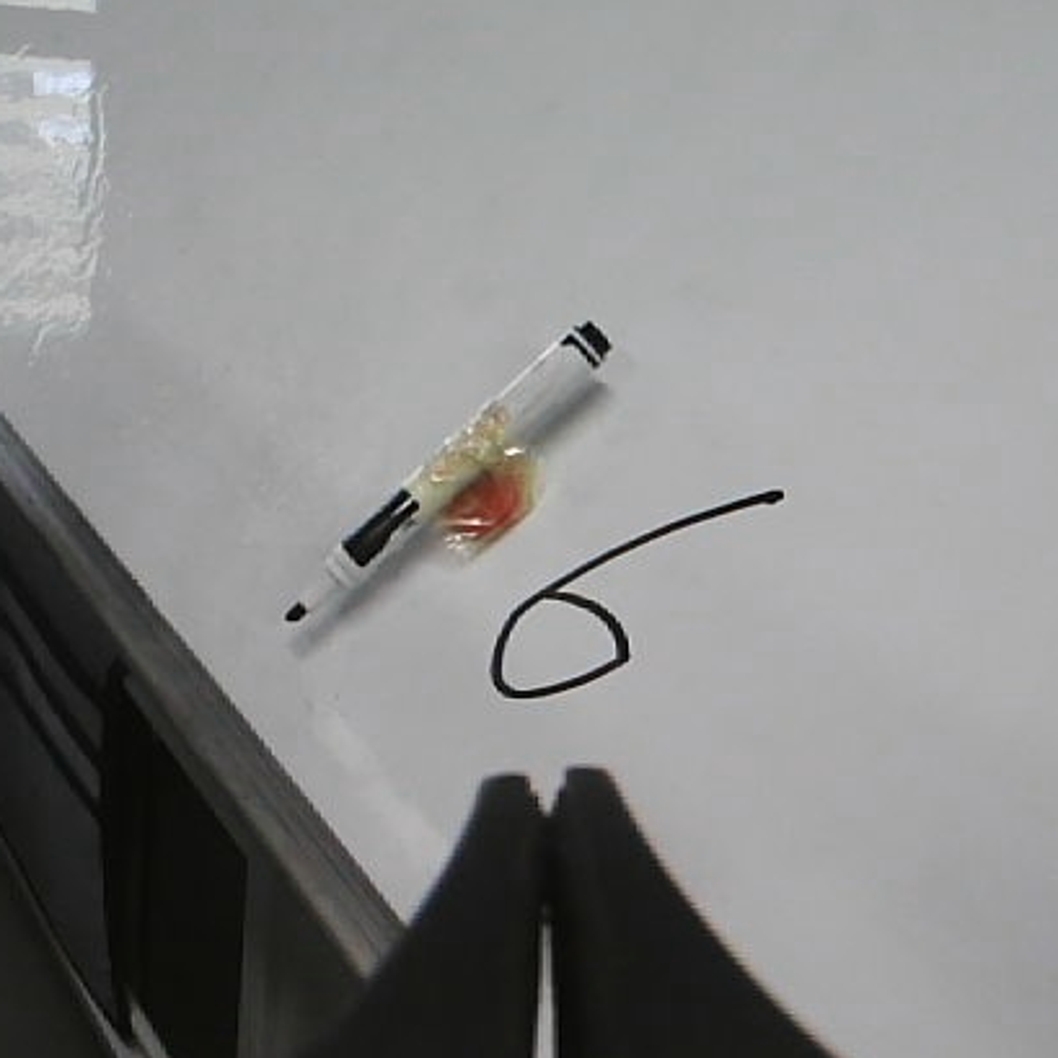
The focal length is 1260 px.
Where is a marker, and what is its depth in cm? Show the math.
Position in the image: (554, 381)
Edge pixels: (289, 608), (604, 338)
Apparent size = sqrt((604 - 289)**2 + (608 - 338)**2) = 415 px
True size ~ 14.3 cm
Distance = focal length * true size / apparent size = 1260 * 14.3 / 415 = 43.4 cm
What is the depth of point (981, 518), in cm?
35.6
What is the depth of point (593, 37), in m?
0.50
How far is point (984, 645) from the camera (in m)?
0.34
